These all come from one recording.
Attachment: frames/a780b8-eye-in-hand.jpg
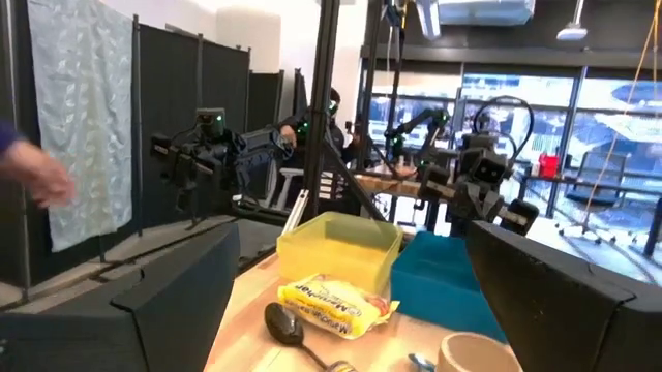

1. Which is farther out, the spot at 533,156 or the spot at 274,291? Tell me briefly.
The spot at 533,156 is the farther one.
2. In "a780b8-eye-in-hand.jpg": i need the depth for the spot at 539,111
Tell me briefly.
Looks like 4.23m.
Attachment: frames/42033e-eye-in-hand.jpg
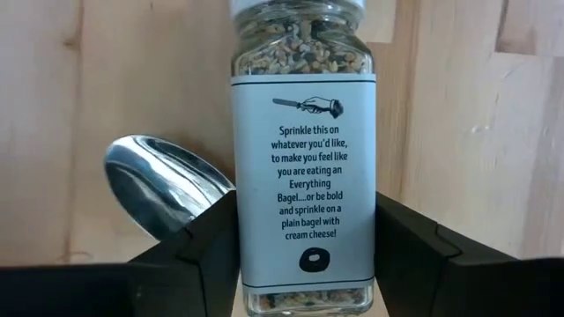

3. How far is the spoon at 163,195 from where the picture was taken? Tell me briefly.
It's 0.11m away.
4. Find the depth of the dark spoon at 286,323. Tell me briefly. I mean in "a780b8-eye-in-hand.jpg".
0.41m or so.
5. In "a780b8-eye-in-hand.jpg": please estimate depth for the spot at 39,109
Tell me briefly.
1.83m from the camera.
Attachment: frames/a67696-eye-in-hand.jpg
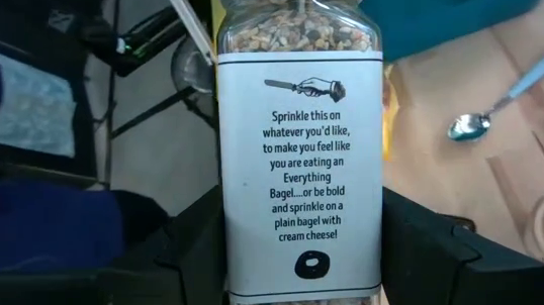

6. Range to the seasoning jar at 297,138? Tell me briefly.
Its depth is about 0.08m.
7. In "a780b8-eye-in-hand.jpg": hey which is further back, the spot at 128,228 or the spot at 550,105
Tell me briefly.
Probably the spot at 550,105.
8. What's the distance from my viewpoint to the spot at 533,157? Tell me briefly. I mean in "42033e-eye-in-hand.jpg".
The spot at 533,157 sits about 0.13m away.
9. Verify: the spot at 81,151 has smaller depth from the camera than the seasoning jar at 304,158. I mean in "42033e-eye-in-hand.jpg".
No.
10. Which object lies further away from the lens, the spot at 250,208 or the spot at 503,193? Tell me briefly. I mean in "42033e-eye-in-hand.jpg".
The spot at 503,193, it's more distant.
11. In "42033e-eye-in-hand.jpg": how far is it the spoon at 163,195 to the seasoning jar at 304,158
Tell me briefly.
Just about 0.06m.
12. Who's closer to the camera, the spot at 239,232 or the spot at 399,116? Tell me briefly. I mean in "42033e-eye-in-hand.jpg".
Looks like the spot at 239,232.
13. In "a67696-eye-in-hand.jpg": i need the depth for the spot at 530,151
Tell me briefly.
About 0.30m from the camera.
